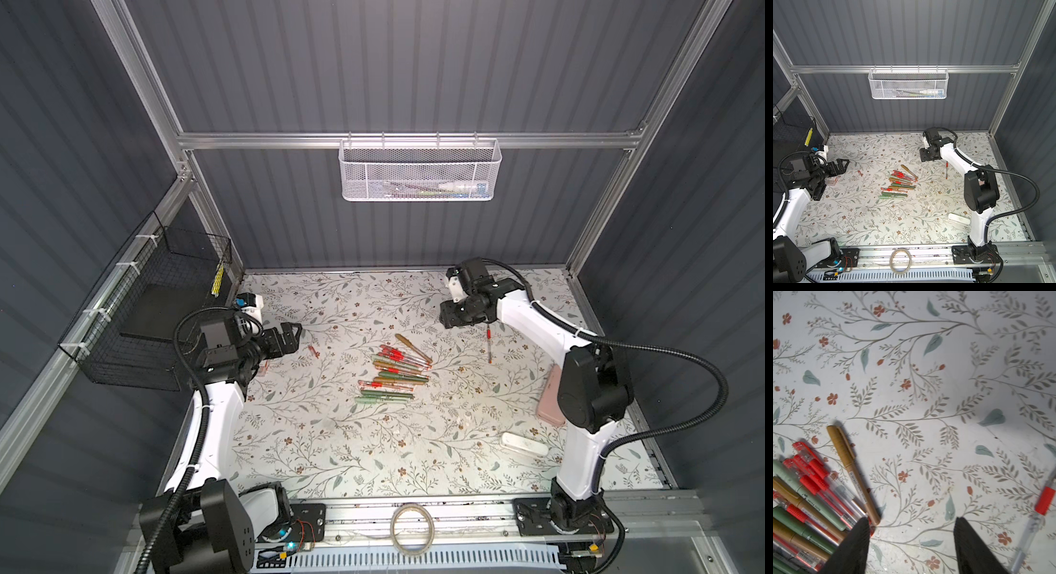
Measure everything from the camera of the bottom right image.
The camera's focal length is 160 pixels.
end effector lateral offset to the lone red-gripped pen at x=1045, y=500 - Right by 14.5 cm
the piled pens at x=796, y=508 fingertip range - 21.1 cm
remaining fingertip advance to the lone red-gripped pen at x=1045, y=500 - 7.0 cm
